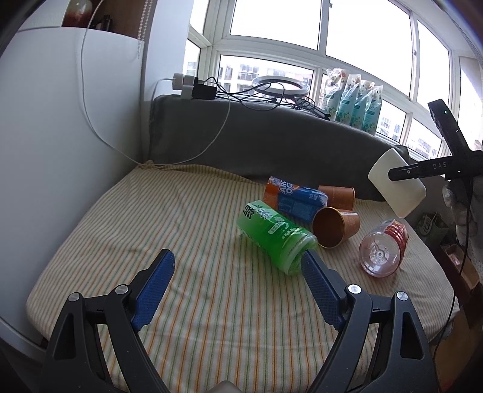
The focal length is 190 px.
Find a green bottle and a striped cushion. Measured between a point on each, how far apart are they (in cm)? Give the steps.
Green bottle: pixel (275, 234), depth ≈ 23.7 cm
Striped cushion: pixel (230, 317), depth ≈ 18.0 cm
Difference across the image ≈ 10.4 cm
Depth difference = 23.7 − 18.0 = 5.7 cm
Total distance = √(difference across the image² + depth difference²) = √(10.4² + 5.7²) = 11.9 cm
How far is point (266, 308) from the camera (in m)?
0.194
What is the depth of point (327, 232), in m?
0.309
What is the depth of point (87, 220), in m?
0.265
